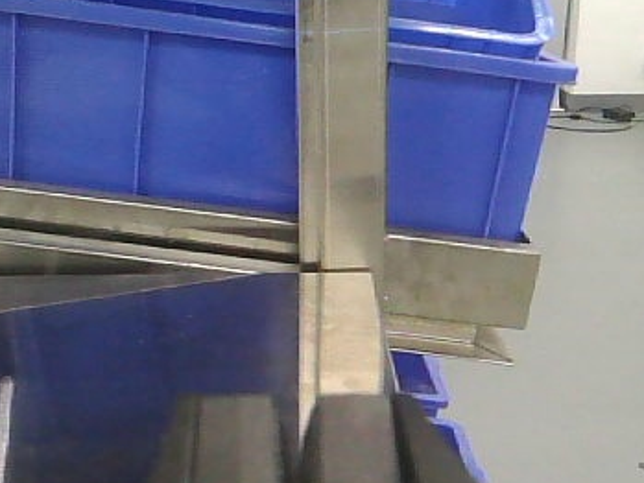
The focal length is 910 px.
Quick check: how far is the spot at (x=143, y=295) from the spot at (x=266, y=45) in inches? Number only.
8.7
Depth check: which is nearer the camera, the spot at (x=620, y=369) or the spot at (x=104, y=207)?
spot at (x=104, y=207)
Is the spot at (x=67, y=8) nearer the camera than the spot at (x=423, y=426) is?
no
Distance of the spot at (x=143, y=295) from the lens in inches? Number only.
24.6
